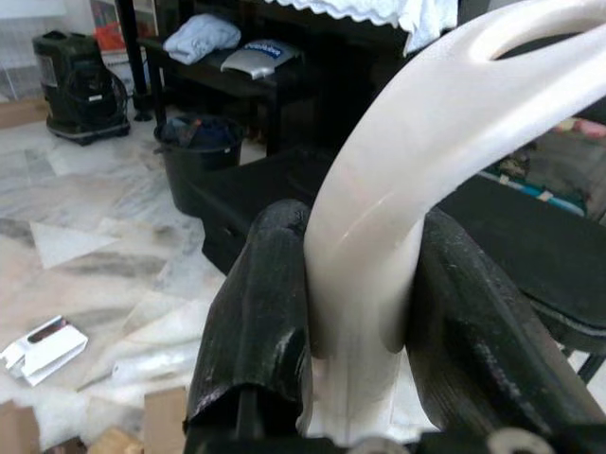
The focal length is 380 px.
Find the distance between pixel 86,324 and the camera.
1. 255.2 cm
2. 90.1 cm
3. 151.7 cm
4. 429.4 cm
2. 90.1 cm
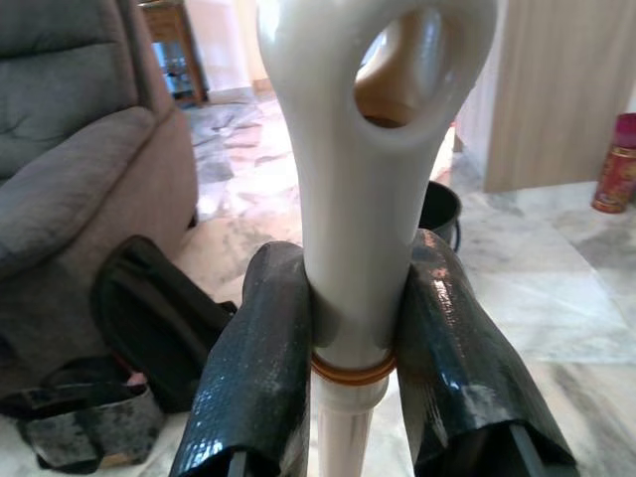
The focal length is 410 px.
Find the distance between pixel 371,30 and the camera.
1. 3.9 cm
2. 7.8 cm
2. 7.8 cm
